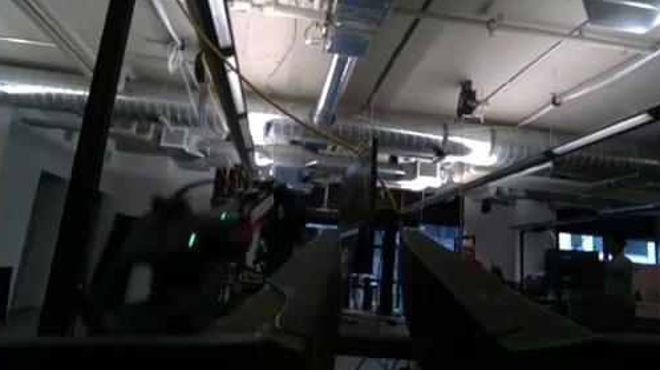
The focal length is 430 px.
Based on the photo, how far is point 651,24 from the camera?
235.5 cm

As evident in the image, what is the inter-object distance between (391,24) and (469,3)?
583 mm

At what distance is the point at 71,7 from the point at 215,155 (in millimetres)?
2550

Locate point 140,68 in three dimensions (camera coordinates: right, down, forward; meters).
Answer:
(-1.882, -1.157, 4.233)

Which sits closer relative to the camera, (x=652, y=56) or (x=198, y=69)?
(x=652, y=56)

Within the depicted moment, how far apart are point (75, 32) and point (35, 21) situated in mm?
351

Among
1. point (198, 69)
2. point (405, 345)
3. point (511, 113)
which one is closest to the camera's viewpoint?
point (405, 345)

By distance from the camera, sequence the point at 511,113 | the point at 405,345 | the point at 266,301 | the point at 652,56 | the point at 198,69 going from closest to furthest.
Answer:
the point at 266,301, the point at 405,345, the point at 652,56, the point at 198,69, the point at 511,113

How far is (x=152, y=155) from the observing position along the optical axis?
550.0 centimetres

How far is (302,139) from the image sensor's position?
499.9cm

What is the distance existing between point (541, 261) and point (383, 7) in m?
4.050

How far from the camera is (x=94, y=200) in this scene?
74.4cm

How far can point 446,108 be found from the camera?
4385 mm

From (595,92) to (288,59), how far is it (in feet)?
8.897

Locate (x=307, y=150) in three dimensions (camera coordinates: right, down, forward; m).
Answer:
(-0.279, -0.427, 5.330)

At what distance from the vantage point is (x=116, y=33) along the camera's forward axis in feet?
2.589

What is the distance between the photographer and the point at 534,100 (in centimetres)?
403.7

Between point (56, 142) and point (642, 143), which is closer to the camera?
point (642, 143)

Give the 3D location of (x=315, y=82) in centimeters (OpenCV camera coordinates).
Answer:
(-14.0, -97.8, 411.4)

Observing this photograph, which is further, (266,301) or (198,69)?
(198,69)

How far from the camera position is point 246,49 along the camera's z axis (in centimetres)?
367.4

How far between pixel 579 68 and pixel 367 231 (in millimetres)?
3172

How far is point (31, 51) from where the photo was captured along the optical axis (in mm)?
3884
